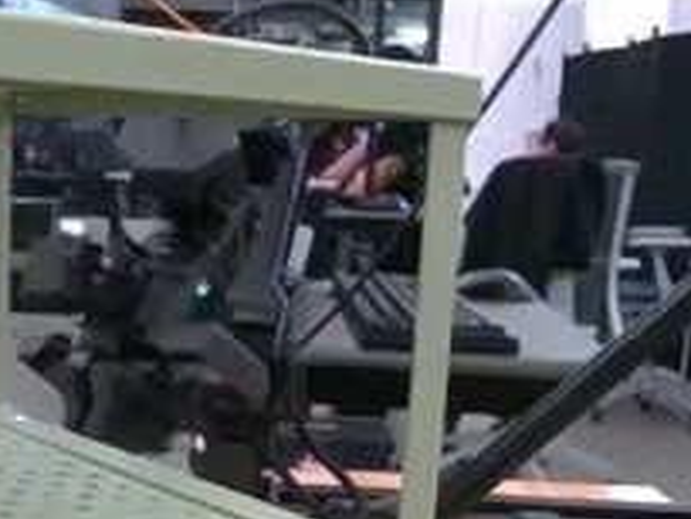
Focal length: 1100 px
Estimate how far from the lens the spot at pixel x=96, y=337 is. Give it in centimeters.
57.8 centimeters
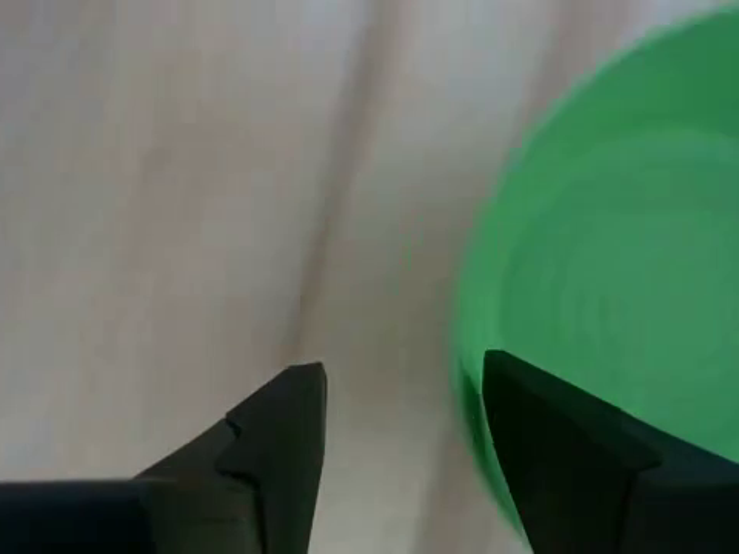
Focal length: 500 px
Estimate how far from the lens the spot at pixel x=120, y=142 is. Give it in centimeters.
12.5 centimeters
